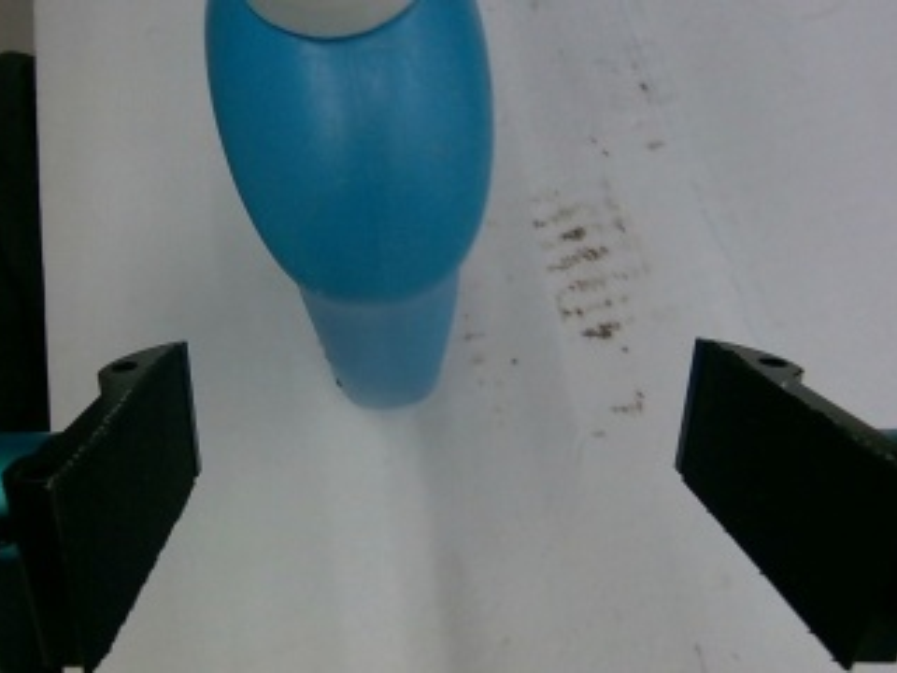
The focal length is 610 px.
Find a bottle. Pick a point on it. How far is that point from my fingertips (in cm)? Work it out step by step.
Where the fingertips would meet: at (420, 371), depth ≈ 11.2 cm
Bottle: at (346, 77), depth ≈ 9.8 cm
Forward = object depth − fingertip depth = 9.8 − 11.2 = -1.4 cm
Right of the fingertips ≈ -1.3 cm
Down from the fingertips ≈ -4.8 cm
Straight-line distance = √(forward² + right² + down²) = √((-1.4)² + (-1.3)² + (-4.8)²) = 5.2 cm
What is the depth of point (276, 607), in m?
0.24
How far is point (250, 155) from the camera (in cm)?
10.7
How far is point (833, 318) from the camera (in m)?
0.26
